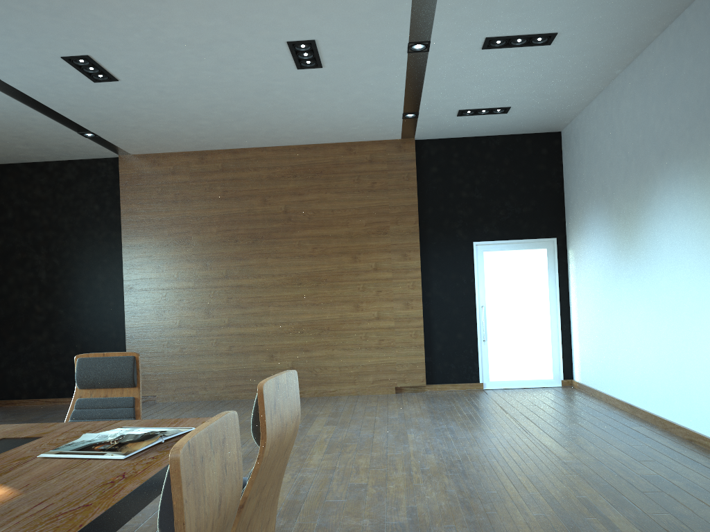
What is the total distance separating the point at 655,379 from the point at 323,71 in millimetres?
4552

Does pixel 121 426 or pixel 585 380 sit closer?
pixel 121 426

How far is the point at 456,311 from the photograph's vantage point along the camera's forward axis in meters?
9.00

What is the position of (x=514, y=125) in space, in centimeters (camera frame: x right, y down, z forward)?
(222, -235, 853)

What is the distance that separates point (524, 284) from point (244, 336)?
418cm

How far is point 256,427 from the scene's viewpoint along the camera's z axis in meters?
1.90

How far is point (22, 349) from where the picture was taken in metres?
9.35

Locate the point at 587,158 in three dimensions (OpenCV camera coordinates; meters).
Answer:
(2.98, -1.73, 7.86)

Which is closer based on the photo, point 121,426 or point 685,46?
point 121,426

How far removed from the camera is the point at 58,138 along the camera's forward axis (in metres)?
8.20

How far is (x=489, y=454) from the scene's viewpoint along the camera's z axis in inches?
208

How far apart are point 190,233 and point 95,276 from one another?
1629 millimetres

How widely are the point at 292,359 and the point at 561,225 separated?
4.37 meters

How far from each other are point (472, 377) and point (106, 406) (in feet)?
20.7

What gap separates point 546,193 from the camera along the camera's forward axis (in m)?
8.95

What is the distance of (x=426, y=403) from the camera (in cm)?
799

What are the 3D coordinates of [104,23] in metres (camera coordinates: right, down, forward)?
(-2.04, -2.21, 5.01)

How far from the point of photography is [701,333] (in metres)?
5.19

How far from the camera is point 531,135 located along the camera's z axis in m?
8.97

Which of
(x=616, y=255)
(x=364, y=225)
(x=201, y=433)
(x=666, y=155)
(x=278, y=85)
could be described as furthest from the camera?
(x=364, y=225)

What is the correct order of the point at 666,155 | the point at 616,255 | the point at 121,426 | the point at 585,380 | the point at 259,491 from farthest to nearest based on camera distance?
the point at 585,380, the point at 616,255, the point at 666,155, the point at 121,426, the point at 259,491

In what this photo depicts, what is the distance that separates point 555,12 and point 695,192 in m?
1.92

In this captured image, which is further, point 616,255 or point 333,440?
point 616,255
